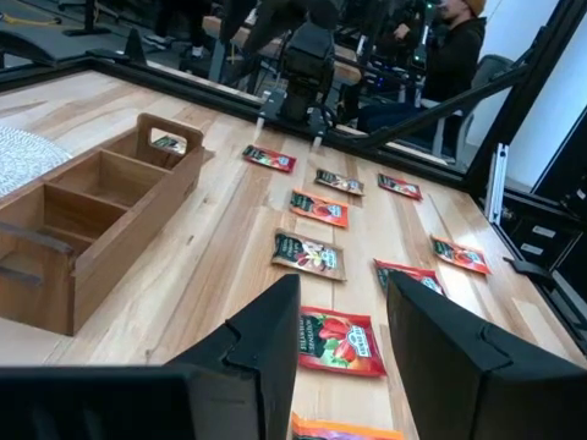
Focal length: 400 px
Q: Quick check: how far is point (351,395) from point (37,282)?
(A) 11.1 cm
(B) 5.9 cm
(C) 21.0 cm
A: C
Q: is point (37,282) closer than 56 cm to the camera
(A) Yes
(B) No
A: A
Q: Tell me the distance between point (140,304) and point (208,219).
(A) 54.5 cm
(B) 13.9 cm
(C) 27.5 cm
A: B
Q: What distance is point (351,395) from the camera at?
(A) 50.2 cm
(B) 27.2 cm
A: B
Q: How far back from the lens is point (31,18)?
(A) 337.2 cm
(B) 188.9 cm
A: A
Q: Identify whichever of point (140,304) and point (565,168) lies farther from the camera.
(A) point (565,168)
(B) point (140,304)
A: A
